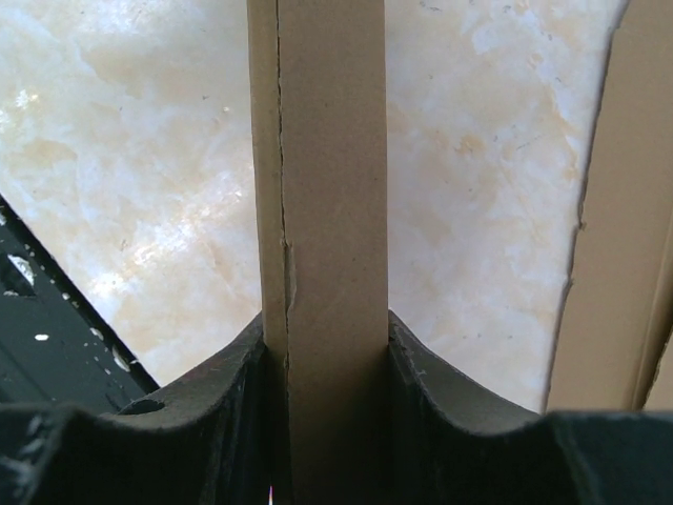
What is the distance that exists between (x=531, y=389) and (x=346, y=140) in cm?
22.3

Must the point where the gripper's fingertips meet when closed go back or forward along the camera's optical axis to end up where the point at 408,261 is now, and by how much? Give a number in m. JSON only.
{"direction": "forward", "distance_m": 0.097}

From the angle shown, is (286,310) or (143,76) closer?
(286,310)

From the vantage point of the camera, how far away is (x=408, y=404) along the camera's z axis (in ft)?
0.292

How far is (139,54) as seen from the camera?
0.220 meters

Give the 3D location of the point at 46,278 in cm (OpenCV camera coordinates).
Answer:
(-14.4, 1.3, 22.7)

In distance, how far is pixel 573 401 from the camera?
26.2 cm

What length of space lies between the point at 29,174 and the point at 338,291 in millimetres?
195

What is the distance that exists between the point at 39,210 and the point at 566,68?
0.926 ft

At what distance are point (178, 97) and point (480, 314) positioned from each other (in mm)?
196

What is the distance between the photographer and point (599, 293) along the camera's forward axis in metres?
0.256

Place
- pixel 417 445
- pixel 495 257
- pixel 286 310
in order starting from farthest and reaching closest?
pixel 495 257, pixel 286 310, pixel 417 445

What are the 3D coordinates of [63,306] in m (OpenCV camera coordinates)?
(-0.137, 0.027, 0.229)

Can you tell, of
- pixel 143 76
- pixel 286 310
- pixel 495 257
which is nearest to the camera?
pixel 286 310

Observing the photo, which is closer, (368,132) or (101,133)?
(368,132)

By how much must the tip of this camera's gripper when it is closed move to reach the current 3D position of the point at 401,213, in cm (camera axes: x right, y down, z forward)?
(3.6, -4.2, 9.4)

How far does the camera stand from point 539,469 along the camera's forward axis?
1.58 inches

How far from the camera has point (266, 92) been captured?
0.100 meters

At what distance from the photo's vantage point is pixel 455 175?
243mm

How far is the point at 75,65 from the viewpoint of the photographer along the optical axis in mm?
218

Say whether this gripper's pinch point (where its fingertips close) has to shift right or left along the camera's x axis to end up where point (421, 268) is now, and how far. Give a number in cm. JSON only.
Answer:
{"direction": "right", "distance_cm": 4.8}

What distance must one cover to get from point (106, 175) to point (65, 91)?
1.70 inches

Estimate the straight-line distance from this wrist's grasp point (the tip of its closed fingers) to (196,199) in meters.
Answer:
0.118

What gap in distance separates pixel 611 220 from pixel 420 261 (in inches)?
4.42

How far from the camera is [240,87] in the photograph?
227 mm

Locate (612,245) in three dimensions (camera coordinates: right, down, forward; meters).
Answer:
(0.157, -0.004, 0.254)
